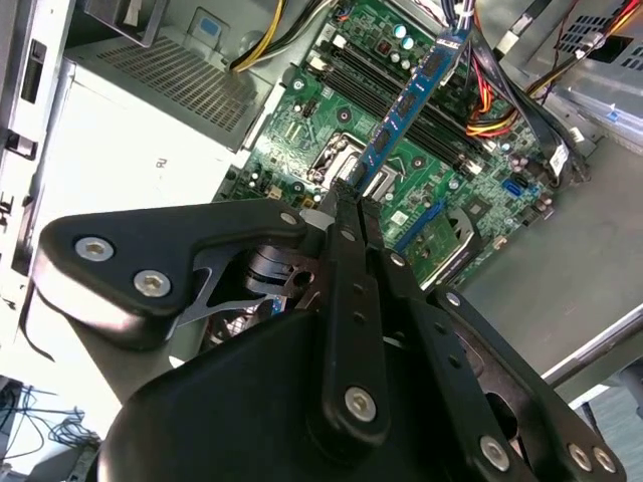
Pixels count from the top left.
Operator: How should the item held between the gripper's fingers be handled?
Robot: It should be held by its edges, without touching the metal contacts, and protected from static discharge.
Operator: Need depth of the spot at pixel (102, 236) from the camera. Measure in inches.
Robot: approximately 3 in
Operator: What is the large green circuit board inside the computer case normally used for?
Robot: It connects the main components of a computer and allows them to communicate with one another.
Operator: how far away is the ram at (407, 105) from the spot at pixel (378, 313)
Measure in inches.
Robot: approximately 4 in
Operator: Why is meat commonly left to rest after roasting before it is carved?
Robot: Resting allows the juices to redistribute, so that the meat remains moist when it is cut.
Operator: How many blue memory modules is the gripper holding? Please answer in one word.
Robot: One
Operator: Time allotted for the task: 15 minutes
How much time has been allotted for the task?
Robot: 15 minutes
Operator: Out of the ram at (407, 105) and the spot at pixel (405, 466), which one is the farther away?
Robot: the ram at (407, 105)
